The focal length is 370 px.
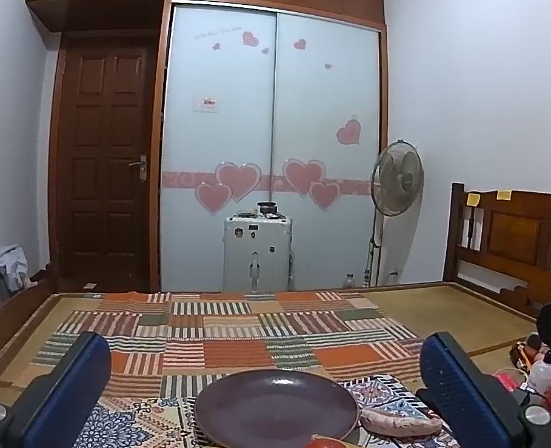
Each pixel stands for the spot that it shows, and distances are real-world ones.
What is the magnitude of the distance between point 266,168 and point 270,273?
27.73 inches

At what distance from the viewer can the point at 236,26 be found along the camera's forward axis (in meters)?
2.20

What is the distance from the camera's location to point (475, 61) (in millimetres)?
1586

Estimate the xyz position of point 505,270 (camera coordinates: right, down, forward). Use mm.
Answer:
(1024, 201, 1421)

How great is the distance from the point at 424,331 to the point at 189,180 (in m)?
1.64

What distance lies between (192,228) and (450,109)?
1.69 metres

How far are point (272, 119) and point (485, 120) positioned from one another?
4.277 ft

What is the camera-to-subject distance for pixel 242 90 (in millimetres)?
2261

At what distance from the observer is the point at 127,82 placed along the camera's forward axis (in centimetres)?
260.1

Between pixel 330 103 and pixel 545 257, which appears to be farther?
pixel 330 103

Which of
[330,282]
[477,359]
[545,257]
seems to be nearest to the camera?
[477,359]

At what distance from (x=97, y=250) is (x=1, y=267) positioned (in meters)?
1.15

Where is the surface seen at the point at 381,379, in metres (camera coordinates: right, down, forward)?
(0.163, 0.236, 0.517)

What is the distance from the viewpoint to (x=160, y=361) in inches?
35.79

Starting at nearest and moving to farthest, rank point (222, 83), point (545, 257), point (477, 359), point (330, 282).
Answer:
point (477, 359), point (545, 257), point (222, 83), point (330, 282)

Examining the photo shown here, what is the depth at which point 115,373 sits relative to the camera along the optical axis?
807 millimetres

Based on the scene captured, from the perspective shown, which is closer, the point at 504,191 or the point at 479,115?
the point at 504,191

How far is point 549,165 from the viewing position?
47.54 inches

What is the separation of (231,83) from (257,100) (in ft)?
0.65

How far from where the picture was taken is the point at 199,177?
2.27m

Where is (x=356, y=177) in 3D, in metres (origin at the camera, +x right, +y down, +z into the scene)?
(0.549, -0.318, 2.487)

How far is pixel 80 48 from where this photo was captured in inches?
97.42

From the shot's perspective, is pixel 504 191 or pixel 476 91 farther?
pixel 476 91
